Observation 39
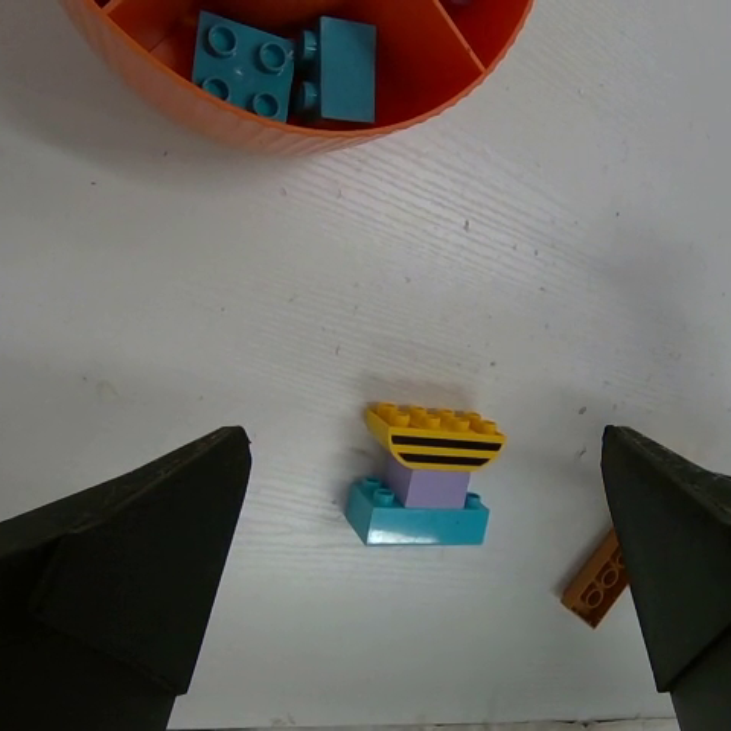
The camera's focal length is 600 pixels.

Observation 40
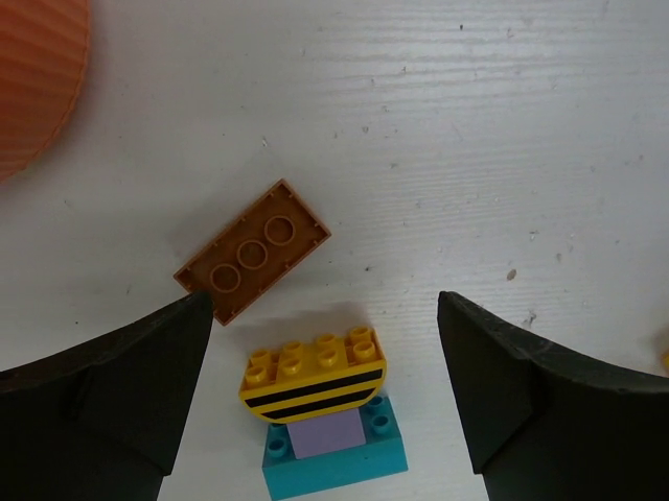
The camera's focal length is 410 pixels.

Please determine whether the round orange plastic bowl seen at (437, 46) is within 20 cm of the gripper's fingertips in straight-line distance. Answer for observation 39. yes
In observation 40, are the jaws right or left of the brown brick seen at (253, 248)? right
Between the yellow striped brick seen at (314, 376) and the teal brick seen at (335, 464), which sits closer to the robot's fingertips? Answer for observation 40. yellow striped brick
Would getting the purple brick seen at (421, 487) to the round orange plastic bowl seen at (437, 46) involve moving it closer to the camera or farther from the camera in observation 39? closer
